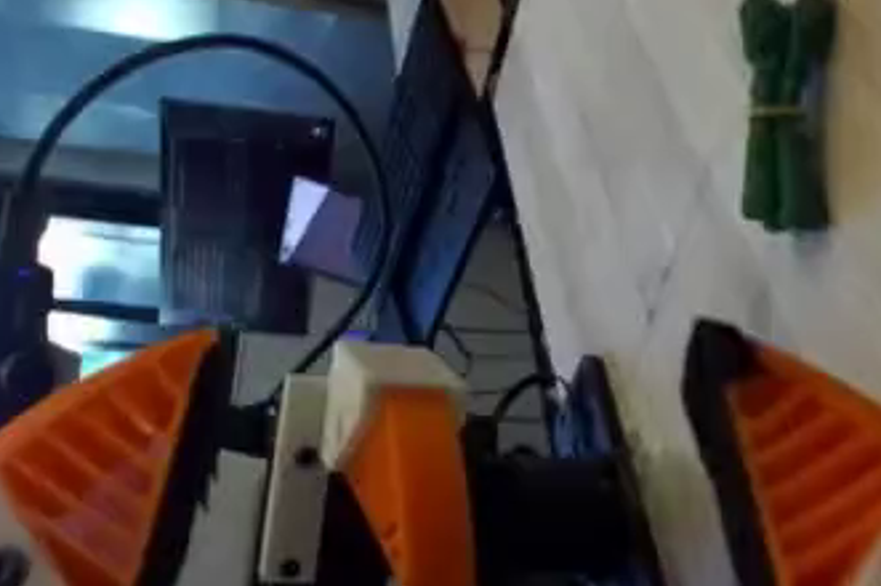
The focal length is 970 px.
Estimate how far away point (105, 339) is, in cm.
355.6
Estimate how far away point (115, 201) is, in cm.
358.7
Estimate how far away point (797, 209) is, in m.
0.37
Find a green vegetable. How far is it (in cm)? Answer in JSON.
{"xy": [783, 67], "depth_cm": 38.5}
